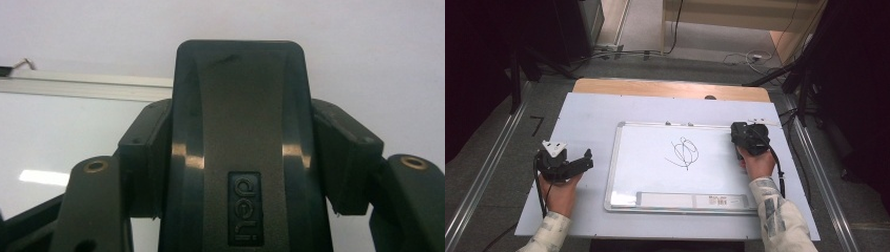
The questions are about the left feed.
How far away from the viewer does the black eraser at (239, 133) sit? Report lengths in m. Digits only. 0.081
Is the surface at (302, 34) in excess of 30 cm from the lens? No
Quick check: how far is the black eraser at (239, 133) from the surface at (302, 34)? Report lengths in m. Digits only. 0.148
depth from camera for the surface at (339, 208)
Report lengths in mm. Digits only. 76
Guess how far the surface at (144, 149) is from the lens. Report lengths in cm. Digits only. 6.8
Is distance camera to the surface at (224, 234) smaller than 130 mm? Yes
